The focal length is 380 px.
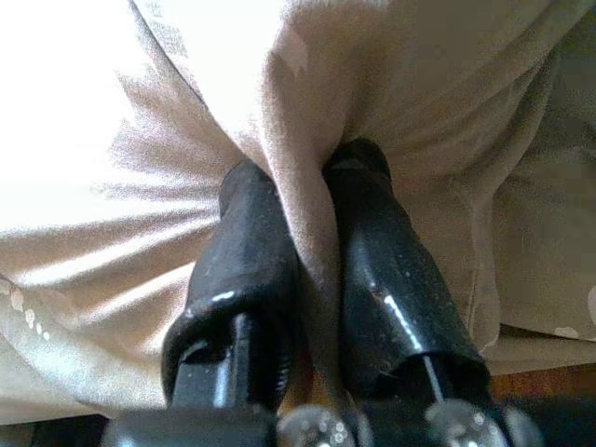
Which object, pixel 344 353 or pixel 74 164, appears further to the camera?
pixel 74 164

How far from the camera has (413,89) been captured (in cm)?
7.9

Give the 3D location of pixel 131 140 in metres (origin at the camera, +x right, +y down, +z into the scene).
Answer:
(-0.040, -0.020, 0.094)

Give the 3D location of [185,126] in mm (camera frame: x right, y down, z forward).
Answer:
(-25, -22, 87)

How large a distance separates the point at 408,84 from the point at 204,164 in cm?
5.0

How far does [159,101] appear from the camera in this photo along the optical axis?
87 mm

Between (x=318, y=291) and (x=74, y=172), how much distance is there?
8.1 centimetres

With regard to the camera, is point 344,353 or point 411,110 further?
point 411,110

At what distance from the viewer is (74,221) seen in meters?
0.104

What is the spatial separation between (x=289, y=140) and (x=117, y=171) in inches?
2.40

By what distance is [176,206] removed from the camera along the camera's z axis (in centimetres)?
9.7

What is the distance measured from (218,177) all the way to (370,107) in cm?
3.9

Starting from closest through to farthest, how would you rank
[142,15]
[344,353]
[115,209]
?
[344,353]
[142,15]
[115,209]

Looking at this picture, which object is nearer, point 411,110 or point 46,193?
point 411,110

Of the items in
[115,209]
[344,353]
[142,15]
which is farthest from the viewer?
[115,209]

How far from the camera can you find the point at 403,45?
0.219 ft

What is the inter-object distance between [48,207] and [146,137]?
0.128 ft

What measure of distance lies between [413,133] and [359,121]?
2.1cm

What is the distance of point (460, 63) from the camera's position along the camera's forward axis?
81 mm

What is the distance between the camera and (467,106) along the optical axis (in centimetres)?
9.4

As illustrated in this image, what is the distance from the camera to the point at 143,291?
10.6cm

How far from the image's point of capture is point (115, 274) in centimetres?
10.7

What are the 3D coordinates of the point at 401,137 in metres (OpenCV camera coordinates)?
(0.026, -0.021, 0.091)
